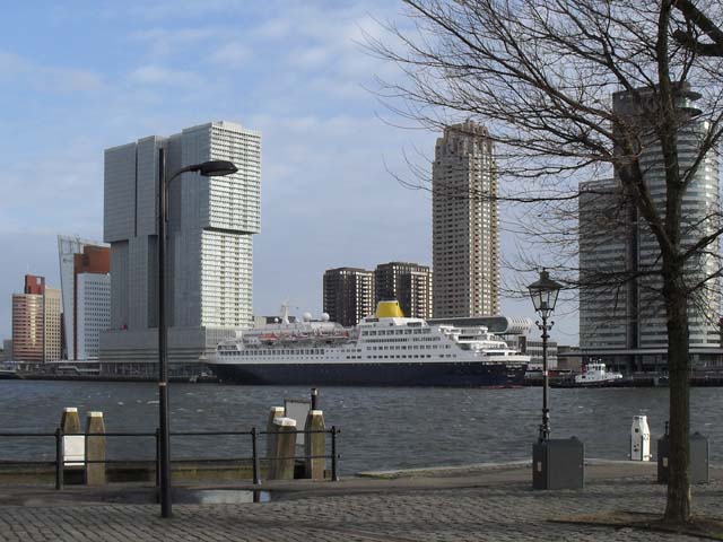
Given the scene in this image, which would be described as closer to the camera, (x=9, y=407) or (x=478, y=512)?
(x=478, y=512)

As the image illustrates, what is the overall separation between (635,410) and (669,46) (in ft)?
204

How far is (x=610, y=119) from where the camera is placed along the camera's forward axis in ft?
36.6

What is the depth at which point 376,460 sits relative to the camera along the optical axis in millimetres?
33812

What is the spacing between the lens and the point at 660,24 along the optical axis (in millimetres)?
11273

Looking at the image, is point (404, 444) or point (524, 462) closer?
point (524, 462)

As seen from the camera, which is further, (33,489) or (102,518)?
(33,489)

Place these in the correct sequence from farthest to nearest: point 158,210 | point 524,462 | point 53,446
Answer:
point 53,446, point 524,462, point 158,210

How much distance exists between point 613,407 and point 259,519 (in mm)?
69318

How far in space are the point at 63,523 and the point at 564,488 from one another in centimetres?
762

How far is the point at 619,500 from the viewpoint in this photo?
14547mm

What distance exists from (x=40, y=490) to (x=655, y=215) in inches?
413

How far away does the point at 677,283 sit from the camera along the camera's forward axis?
457 inches

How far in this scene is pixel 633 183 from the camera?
11.5 metres

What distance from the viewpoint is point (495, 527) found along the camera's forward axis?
11.8m

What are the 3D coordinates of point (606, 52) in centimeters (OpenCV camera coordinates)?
(275, -245, 1135)

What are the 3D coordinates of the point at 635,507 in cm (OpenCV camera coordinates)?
(372, 321, 1372)

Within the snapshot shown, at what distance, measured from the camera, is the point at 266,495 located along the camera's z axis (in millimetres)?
15727

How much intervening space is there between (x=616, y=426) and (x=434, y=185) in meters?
45.2

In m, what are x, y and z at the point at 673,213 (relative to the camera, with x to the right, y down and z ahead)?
(3.63, -0.66, 11.76)

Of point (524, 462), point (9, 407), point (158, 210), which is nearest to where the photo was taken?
point (158, 210)

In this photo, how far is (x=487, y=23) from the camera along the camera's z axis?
11.3 meters

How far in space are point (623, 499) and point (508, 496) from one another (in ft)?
5.38
